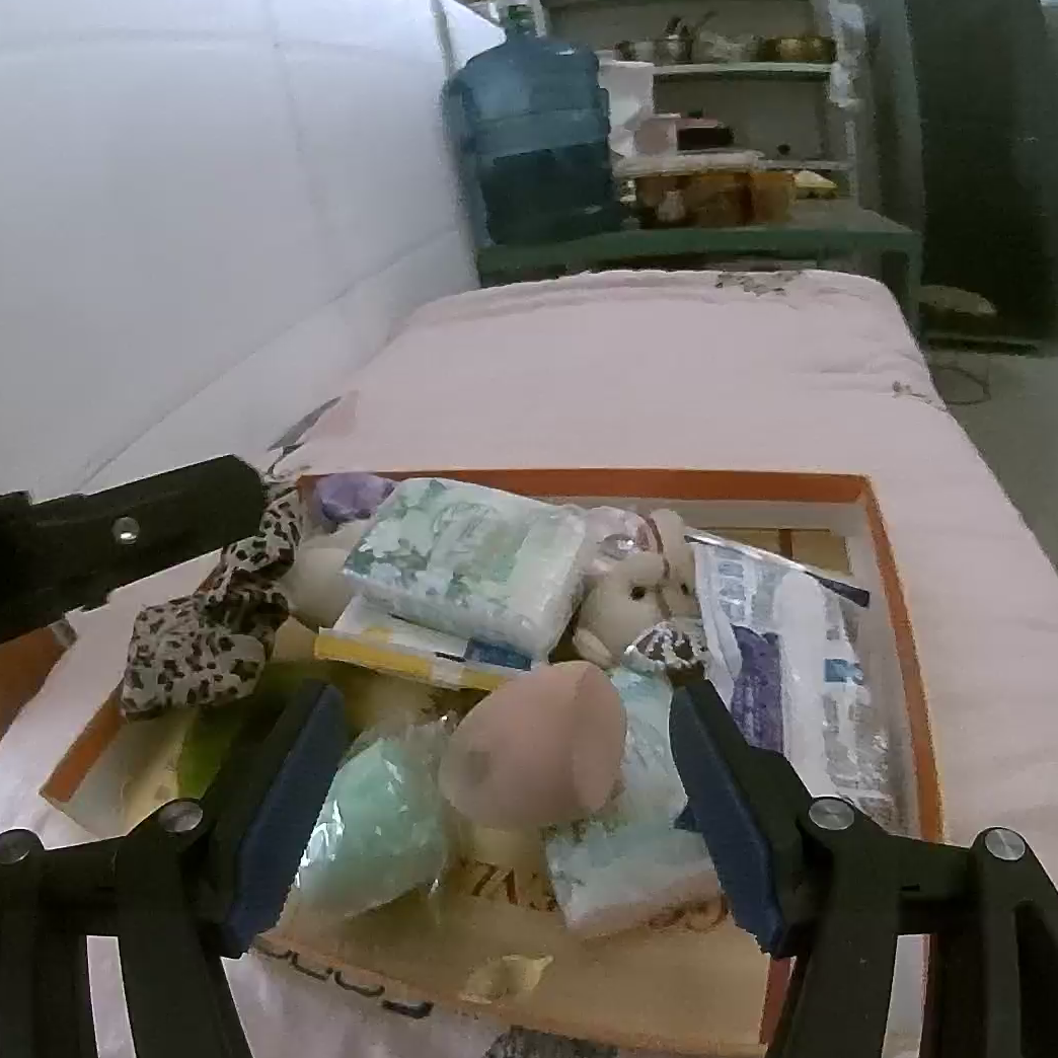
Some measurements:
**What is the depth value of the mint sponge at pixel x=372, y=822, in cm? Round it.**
15

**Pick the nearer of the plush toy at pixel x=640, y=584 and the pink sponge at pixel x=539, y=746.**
pink sponge

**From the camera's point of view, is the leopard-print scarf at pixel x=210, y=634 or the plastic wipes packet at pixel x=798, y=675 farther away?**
leopard-print scarf

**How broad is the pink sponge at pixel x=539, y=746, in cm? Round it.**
4

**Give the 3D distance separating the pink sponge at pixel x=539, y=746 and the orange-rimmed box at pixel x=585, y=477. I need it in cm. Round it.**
17

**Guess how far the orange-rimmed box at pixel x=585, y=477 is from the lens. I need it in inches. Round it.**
11

